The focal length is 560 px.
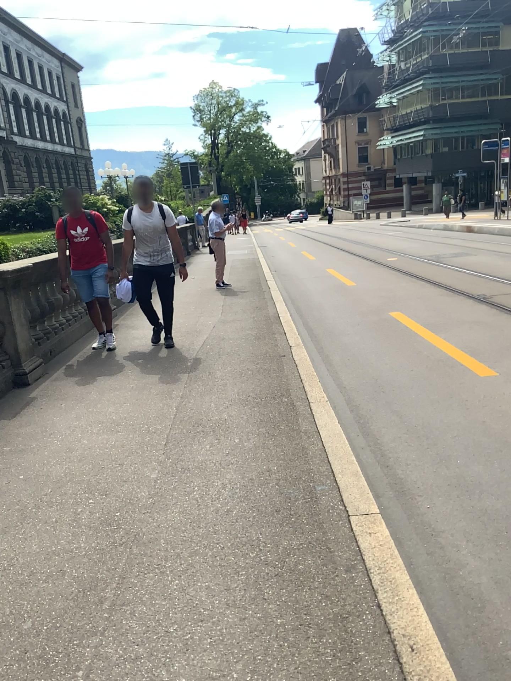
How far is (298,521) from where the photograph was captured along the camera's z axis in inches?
107

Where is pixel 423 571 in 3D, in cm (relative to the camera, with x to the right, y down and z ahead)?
(72, 101, 239)

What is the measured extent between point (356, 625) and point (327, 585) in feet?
0.81

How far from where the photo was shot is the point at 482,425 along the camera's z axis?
13.3ft

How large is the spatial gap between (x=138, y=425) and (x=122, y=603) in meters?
2.07

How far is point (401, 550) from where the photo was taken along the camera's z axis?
8.42 feet

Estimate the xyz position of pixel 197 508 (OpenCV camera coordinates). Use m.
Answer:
(-0.30, 0.91, 2.93)

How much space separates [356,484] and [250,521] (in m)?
0.66

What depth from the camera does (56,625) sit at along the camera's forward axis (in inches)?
82.7

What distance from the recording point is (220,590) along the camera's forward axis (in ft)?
7.36

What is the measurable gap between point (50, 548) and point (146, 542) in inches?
17.6

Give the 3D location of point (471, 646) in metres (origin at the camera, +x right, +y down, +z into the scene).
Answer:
(0.76, 1.10, 1.98)

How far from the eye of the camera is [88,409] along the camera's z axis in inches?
183

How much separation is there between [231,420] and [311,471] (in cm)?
105

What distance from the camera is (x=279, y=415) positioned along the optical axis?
423 cm

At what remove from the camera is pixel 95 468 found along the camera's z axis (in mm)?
3490

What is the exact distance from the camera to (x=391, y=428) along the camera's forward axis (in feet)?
13.3

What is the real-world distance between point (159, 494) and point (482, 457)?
1.98 m
